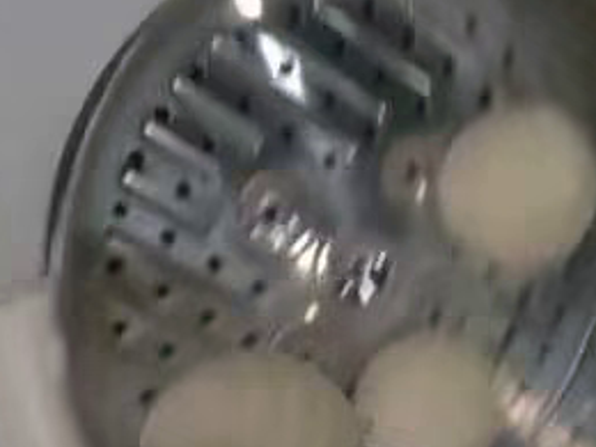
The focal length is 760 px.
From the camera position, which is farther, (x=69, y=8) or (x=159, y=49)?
(x=69, y=8)

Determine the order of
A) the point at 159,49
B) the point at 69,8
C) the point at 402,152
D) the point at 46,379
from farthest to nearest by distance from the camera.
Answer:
the point at 69,8, the point at 402,152, the point at 159,49, the point at 46,379

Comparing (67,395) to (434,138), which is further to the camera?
(434,138)

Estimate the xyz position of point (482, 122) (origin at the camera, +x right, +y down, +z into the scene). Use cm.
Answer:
(8.7, -4.7, 37.6)

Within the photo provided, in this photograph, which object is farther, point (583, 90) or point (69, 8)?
point (69, 8)

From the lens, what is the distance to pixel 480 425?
1.150 feet

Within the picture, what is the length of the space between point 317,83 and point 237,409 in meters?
0.178

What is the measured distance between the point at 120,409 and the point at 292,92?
0.166 m

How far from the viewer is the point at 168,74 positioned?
33.4 centimetres

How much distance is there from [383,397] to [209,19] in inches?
7.41

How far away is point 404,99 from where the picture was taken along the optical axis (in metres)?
0.373

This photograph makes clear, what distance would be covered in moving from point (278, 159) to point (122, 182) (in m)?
0.072

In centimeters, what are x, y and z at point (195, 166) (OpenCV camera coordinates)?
(-4.6, -2.5, 34.2)

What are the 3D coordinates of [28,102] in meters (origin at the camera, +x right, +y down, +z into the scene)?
(-0.164, -0.073, 0.457)

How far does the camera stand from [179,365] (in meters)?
0.348

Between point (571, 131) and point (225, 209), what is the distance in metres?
0.161

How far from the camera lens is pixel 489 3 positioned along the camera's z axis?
0.376 meters

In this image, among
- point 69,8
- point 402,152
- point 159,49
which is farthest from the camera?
point 69,8

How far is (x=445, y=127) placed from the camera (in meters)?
0.379

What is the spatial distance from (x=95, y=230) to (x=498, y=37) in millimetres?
213

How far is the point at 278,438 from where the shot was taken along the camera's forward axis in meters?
0.228

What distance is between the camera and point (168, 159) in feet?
1.110

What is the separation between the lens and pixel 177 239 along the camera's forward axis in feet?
1.124
